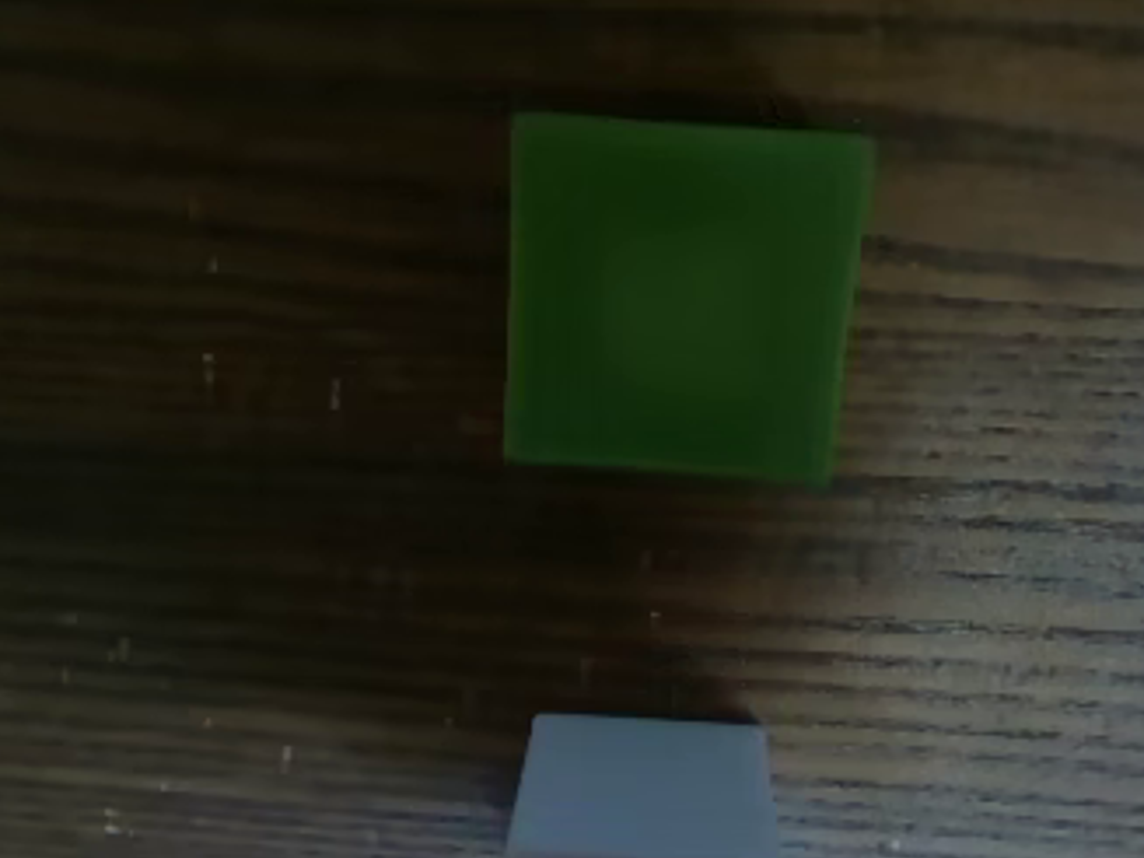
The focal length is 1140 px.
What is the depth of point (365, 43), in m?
0.103
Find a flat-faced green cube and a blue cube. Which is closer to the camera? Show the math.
Flat-faced green cube: at (680, 295), depth ≈ 8.6 cm
Blue cube: at (638, 793), depth ≈ 11.3 cm
Comparison: 8.6 < 11.3
Closer: flat-faced green cube
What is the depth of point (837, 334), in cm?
8.7
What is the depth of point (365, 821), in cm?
13.4
